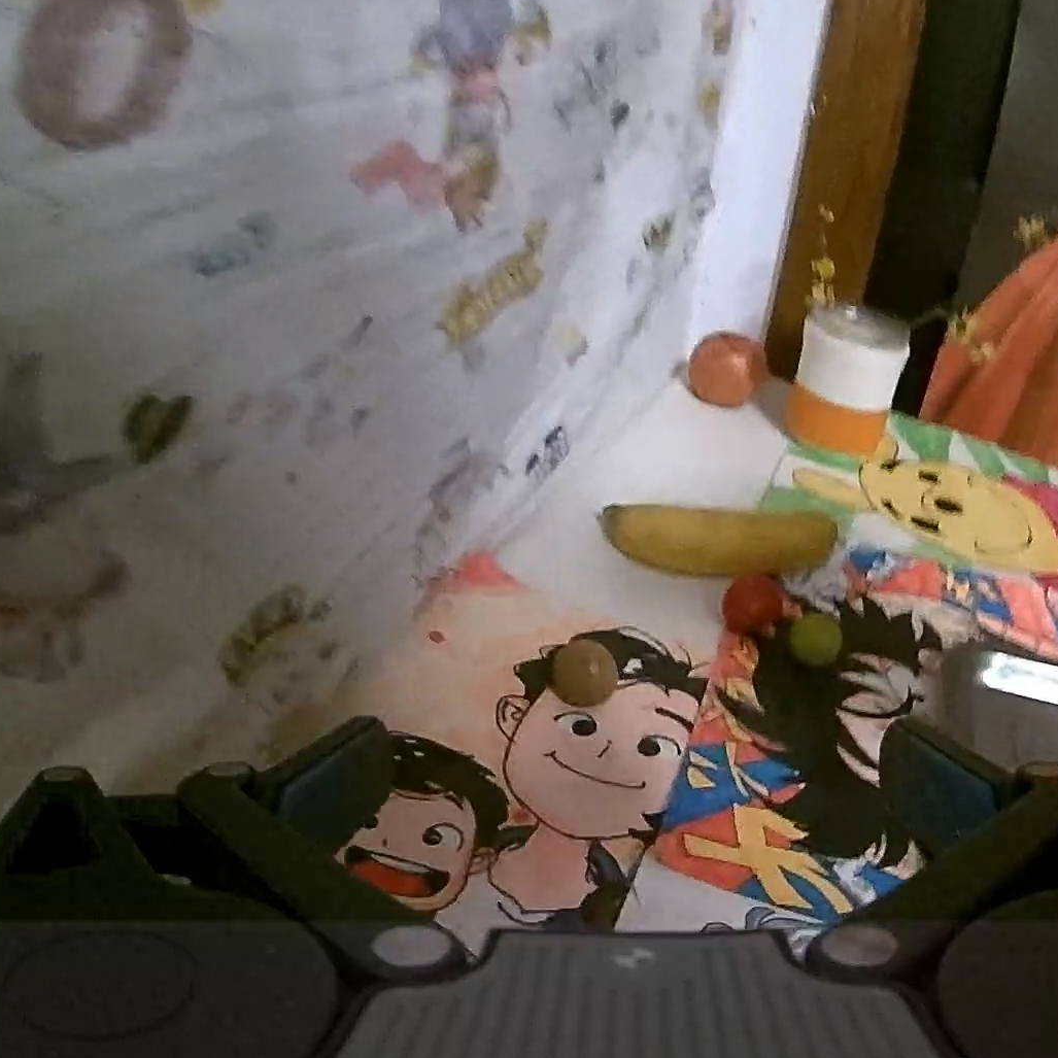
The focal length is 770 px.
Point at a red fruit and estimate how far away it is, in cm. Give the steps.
Pixel: (751, 604)
Opposite edges: (722, 613), (784, 595)
Apparent size = sqrt((784 - 722)**2 + (613 - 595)**2) = 65 px
Real size ~ 3.2 cm
Depth = focal length * real size / apparent size = 770 * 3.2 / 65 = 37.9 cm
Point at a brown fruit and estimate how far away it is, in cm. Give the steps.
Pixel: (728, 366)
Opposite edges: (688, 361), (764, 377)
Apparent size = sqrt((764 - 688)**2 + (377 - 361)**2) = 78 px
Real size ~ 6.4 cm
Depth = focal length * real size / apparent size = 770 * 6.4 / 78 = 63.2 cm
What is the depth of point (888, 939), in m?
0.060
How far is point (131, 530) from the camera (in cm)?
13.9
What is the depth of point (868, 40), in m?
0.513
